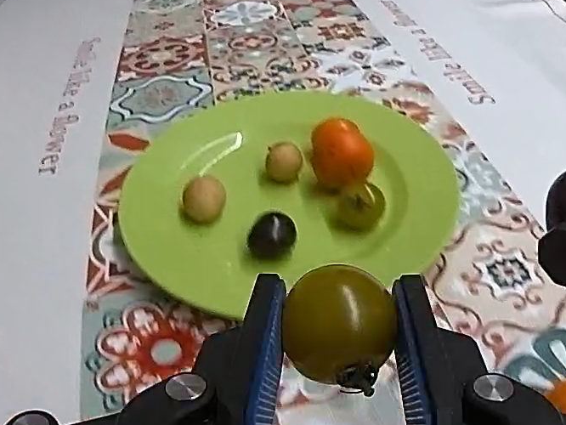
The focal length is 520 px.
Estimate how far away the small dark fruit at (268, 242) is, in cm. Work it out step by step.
Actual span ≈ 2.9 cm
Endpoints: (258, 259), (286, 215)
Span in the image = sqrt((286 - 258)^2 + (259 - 215)^2) = 52 px
Depth = focal length * actual span / span in the image = 520 * 2.9 / 52 = 29.0 cm
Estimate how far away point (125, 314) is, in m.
0.265
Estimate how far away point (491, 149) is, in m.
0.391
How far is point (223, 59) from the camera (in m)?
0.514
